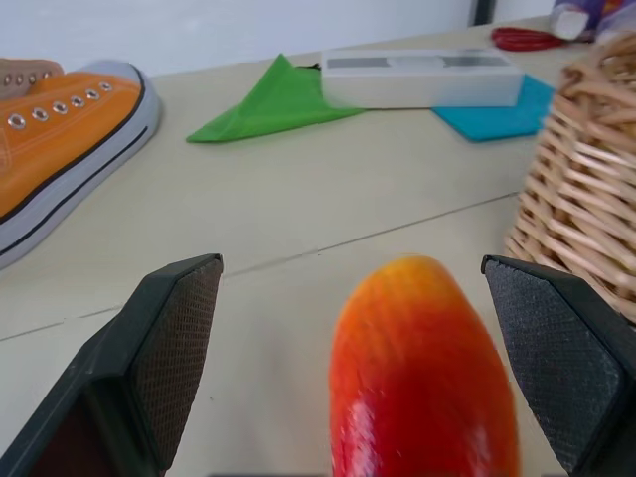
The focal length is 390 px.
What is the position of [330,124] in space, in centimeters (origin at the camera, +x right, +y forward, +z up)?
(1.1, 36.3, 11.0)

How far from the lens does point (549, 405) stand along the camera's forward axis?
74 millimetres

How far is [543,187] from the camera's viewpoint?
0.170 m

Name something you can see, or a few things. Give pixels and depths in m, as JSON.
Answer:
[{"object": "mango", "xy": [423, 372], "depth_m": 0.106}]

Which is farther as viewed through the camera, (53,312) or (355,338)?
(53,312)

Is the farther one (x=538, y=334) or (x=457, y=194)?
(x=457, y=194)

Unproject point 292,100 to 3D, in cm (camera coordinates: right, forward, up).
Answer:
(-2.4, 37.1, 13.6)

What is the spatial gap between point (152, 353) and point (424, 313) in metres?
0.086

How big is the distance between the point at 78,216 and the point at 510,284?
0.910ft

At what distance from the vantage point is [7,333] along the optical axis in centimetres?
19.2

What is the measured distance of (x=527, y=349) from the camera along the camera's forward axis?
82 mm

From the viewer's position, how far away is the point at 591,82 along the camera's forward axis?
5.64 inches

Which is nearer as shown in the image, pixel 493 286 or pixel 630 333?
pixel 630 333

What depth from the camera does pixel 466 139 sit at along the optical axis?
12.90 inches

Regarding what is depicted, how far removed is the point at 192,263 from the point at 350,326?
0.065m

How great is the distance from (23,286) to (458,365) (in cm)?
23.4

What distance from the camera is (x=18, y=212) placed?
23.3cm

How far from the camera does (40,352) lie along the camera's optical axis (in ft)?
0.600
